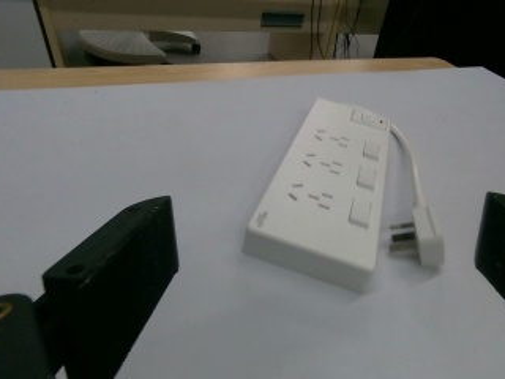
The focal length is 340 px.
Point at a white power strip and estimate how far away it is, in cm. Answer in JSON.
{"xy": [314, 225], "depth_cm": 23.0}
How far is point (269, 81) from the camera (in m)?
0.447
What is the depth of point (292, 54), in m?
1.943
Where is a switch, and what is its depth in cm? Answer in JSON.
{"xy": [360, 207], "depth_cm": 25.0}
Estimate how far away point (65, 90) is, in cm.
34.7
